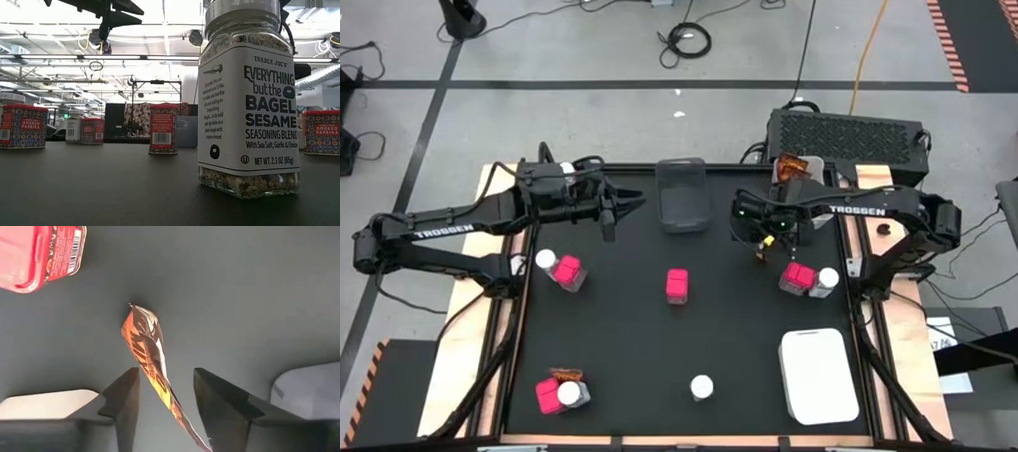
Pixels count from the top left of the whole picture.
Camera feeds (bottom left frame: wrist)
> From this vantage point, how far off is the pink pack near <15, 254>? Answer in a sentence.
Along the camera's viewing axis, the pink pack near <15, 254> is 0.098 metres out.
> how much left or right till im lined up with the orange-red sachet near <154, 367>
Answer in a sentence.
To line the gripper up with the orange-red sachet near <154, 367>, it needs to move 0.005 metres to the left.
> Tell me the sideways distance I'd have to cover to line up with the pink pack near <15, 254>. Answer in a sentence.
The lateral move that lines the hand up with the pink pack near <15, 254> is 0.073 metres to the left.
> How far ahead along the tool axis is the orange-red sachet near <154, 367> from the TCP? Answer in a sentence.
The approach-axis offset between the TCP and the orange-red sachet near <154, 367> is 0.015 metres.
